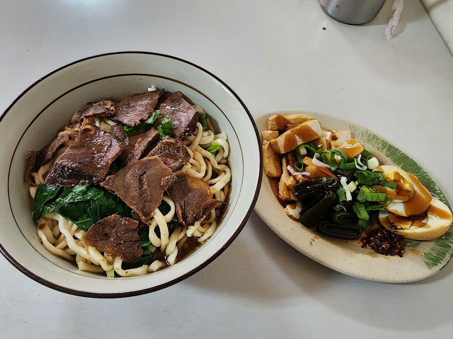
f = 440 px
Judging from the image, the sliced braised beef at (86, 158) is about 0.064 m long.
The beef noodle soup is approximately 0.166 m in width.
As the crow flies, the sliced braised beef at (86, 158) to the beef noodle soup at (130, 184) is 0.042 m.
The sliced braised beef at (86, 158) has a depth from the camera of 0.351 m.
